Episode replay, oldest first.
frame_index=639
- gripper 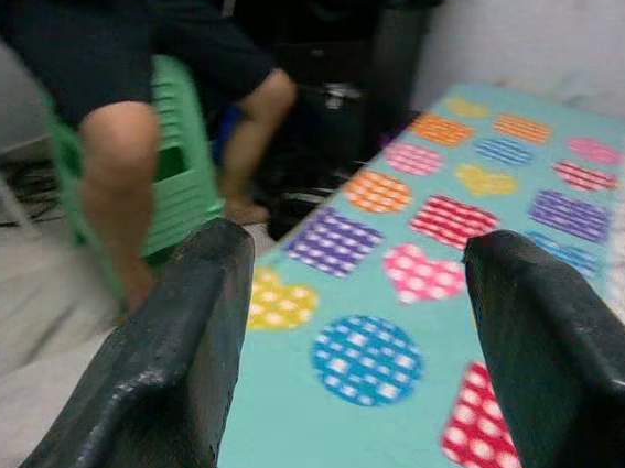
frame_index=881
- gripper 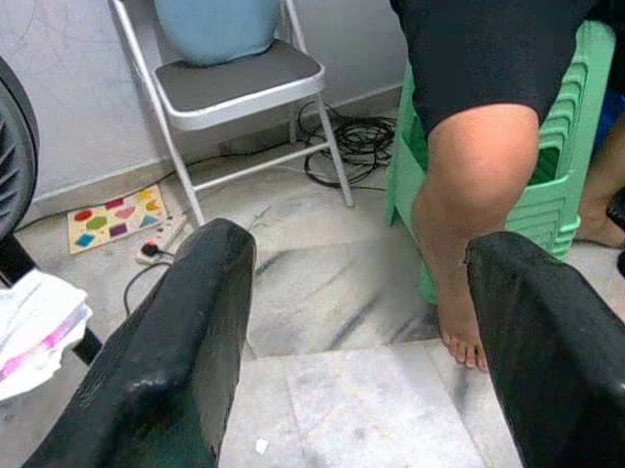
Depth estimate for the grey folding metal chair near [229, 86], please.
99.4 centimeters.
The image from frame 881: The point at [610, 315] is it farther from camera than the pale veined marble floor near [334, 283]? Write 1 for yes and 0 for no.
0
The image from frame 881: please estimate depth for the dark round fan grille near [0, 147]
39.8 centimeters.
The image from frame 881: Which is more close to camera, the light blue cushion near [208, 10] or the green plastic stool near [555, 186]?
The green plastic stool.
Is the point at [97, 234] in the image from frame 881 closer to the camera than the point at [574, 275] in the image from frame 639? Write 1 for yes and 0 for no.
0
